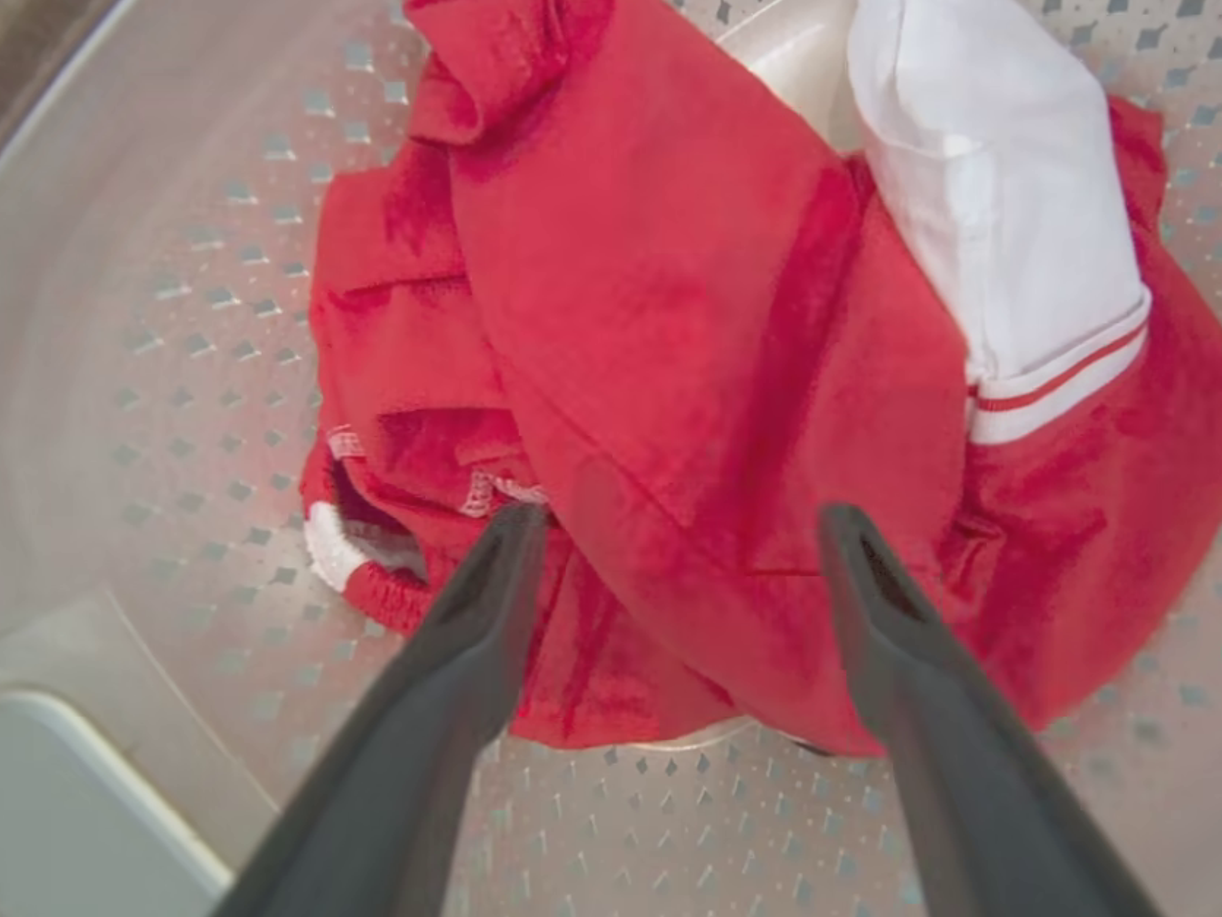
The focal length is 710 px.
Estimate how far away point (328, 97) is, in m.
0.156
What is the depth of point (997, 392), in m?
0.167
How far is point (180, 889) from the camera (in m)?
0.117
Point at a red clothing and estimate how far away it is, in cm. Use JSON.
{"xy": [630, 323], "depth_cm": 15.7}
